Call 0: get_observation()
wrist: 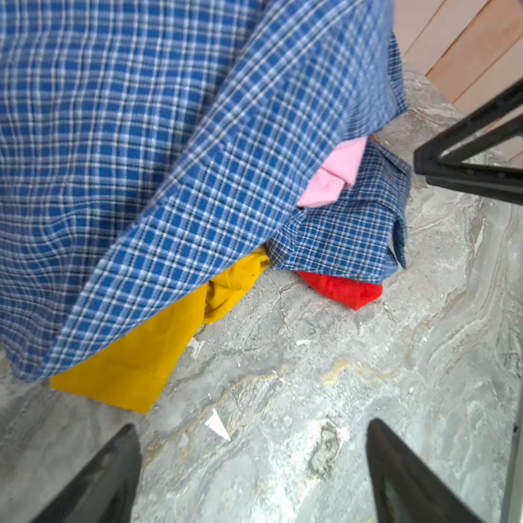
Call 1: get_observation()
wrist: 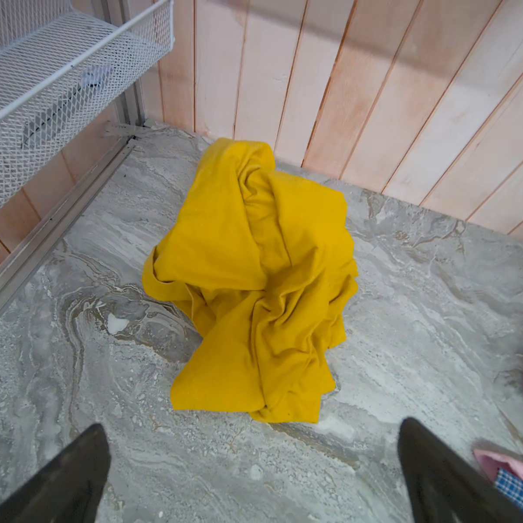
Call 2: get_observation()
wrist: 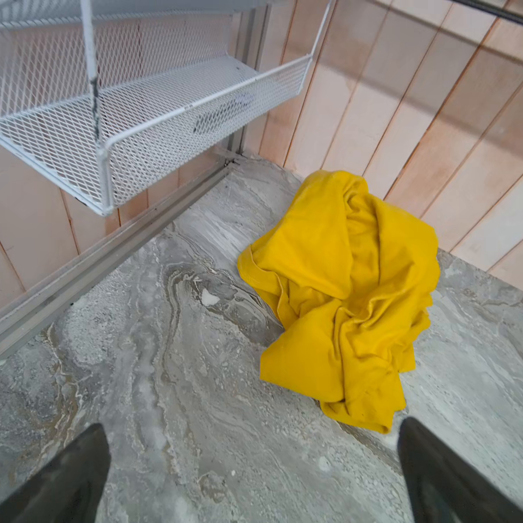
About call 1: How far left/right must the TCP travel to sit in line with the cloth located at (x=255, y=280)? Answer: Right 0.004 m
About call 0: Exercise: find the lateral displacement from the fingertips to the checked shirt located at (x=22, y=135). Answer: Left 0.086 m
